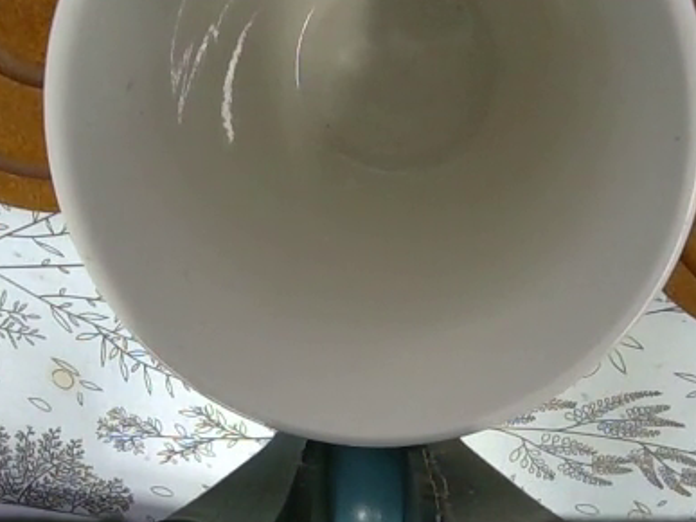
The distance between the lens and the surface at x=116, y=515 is 9.9 inches.
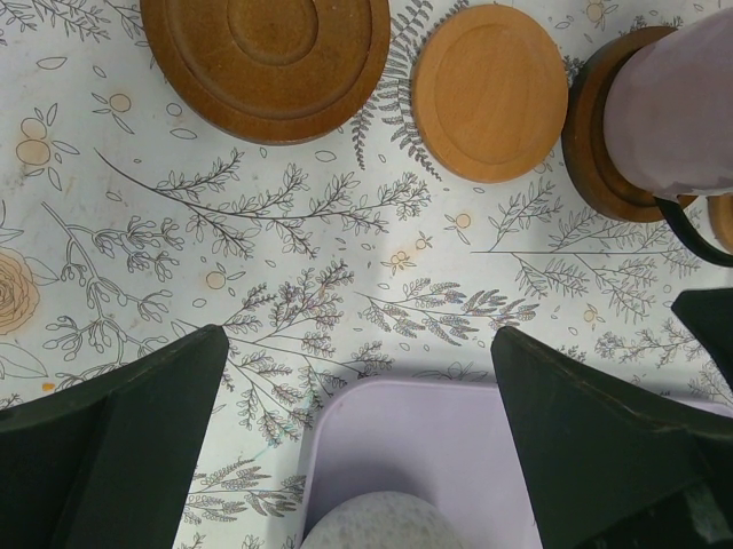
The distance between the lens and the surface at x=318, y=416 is 9.2 inches.
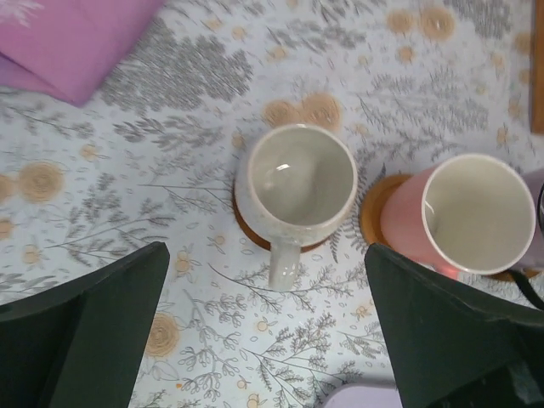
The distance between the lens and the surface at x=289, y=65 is 13.4 inches.
